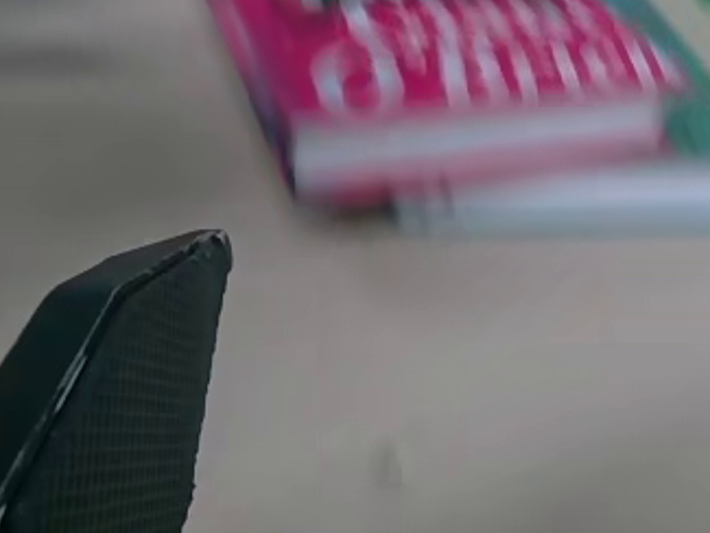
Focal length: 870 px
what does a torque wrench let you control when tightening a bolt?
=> how tight it gets
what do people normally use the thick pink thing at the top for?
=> reading
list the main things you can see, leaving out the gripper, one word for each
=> book, marker, table
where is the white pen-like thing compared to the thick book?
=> it's lying right next to the thick book, along its near edge.
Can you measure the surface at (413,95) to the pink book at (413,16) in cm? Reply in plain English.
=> About 5.6 cm, straight-line.
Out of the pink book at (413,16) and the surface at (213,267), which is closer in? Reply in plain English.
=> The surface at (213,267) is closer.
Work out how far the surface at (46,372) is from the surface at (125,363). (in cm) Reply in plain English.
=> About 0.8 cm.
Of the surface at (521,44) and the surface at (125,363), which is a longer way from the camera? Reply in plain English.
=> That's the surface at (521,44).
